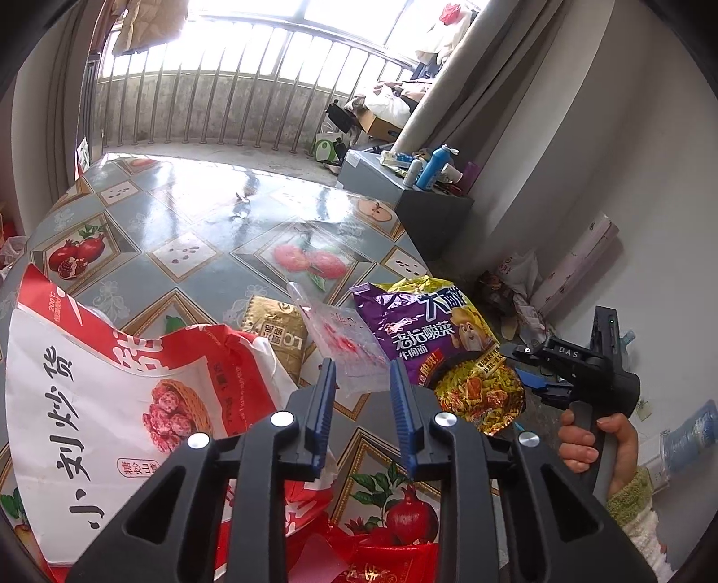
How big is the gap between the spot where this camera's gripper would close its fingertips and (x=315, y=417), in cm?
4.9

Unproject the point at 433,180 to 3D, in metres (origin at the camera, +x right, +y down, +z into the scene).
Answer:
(0.275, -0.450, 0.930)

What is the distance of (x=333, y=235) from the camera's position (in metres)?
0.37

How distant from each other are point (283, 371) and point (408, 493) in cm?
14.3

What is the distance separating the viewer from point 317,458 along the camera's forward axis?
7.1 cm

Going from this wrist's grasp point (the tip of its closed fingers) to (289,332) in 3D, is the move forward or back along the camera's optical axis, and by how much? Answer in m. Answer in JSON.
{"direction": "forward", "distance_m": 0.077}

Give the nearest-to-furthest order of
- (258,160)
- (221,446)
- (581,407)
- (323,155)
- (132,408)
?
1. (221,446)
2. (132,408)
3. (581,407)
4. (258,160)
5. (323,155)

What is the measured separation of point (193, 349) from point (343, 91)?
2209 millimetres

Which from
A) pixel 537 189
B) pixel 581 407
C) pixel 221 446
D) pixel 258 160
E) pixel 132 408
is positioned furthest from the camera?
pixel 258 160

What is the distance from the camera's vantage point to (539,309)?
4.427 ft

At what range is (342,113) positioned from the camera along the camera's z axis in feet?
4.60

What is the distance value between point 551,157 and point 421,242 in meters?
0.79

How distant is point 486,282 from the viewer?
129.3cm

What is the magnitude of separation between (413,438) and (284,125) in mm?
2262

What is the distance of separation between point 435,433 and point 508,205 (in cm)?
135.2

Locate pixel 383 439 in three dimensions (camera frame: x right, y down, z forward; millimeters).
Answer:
(20, 111, 205)

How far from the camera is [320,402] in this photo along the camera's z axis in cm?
9.1

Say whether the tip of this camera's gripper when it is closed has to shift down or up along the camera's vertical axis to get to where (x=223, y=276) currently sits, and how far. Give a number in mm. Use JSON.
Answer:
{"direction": "up", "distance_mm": 62}

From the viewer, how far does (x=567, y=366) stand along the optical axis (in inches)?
8.07

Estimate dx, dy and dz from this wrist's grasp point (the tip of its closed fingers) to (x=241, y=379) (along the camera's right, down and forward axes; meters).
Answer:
(-0.071, 0.012, 0.022)

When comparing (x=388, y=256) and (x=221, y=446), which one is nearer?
(x=221, y=446)

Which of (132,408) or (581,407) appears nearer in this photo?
(132,408)

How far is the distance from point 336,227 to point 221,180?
209 mm

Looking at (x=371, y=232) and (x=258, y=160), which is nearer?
(x=371, y=232)

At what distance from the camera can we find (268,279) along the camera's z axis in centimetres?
27.7

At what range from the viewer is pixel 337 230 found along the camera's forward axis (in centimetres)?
38.6

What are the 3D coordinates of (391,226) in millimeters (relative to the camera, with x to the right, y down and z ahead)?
(56, -130, 459)
